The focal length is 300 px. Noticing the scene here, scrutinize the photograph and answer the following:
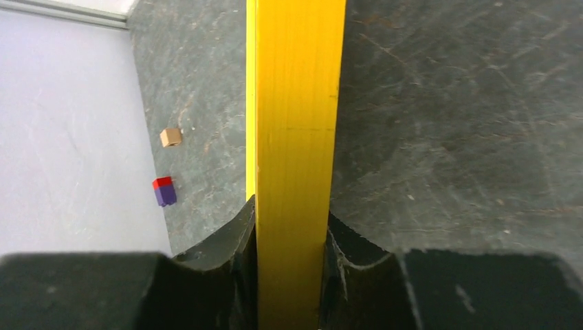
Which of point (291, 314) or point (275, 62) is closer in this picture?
point (275, 62)

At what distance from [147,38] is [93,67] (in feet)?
0.637

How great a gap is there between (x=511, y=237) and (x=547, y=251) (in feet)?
0.073

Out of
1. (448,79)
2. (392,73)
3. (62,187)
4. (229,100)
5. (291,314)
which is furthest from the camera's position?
(62,187)

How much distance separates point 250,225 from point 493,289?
0.076 m

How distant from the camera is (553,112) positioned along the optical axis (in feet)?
0.678

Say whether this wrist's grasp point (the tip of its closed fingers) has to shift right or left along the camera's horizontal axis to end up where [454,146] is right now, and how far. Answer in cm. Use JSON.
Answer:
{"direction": "right", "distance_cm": 14.3}

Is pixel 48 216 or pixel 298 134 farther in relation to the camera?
pixel 48 216

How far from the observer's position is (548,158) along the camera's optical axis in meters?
0.212

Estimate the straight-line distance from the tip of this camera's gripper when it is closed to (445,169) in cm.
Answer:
17.9

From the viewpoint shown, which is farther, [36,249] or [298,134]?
[36,249]

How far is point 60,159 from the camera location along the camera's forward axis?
0.671 metres

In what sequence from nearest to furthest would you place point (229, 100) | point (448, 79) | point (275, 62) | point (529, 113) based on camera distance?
point (275, 62)
point (529, 113)
point (448, 79)
point (229, 100)

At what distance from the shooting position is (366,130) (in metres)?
0.312

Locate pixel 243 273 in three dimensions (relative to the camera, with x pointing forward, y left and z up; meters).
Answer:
(0.077, 0.012, -0.028)

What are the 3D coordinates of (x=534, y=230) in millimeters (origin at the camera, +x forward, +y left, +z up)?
(224, -186, -49)

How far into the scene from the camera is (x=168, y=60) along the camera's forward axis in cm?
60.2

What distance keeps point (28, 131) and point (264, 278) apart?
0.784 metres

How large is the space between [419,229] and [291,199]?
236mm

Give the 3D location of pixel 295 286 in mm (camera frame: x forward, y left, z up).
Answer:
(103, -2, -42)

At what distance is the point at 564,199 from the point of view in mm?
209

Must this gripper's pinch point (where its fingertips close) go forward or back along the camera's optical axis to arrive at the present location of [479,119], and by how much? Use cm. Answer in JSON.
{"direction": "forward", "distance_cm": 8.9}

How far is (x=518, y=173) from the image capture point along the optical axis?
22.6 centimetres

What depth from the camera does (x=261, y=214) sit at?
0.095 m

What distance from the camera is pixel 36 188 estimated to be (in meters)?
0.638

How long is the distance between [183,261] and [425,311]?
2.14 inches

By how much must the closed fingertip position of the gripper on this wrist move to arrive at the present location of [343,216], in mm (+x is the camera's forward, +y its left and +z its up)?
(200, -64, -42)
